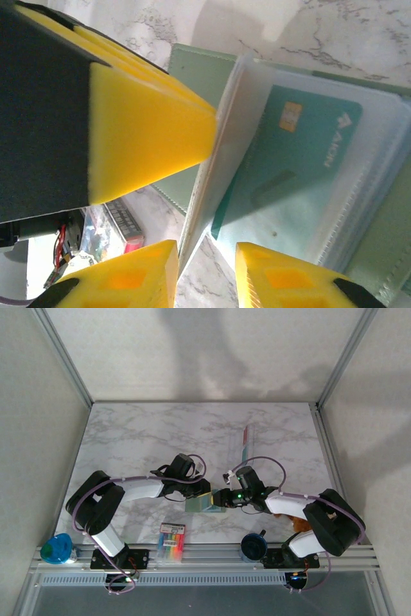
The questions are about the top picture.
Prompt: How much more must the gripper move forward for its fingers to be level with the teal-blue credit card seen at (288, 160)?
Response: ~2.4 cm

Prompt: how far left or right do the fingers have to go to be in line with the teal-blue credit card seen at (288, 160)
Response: 3.3 cm right

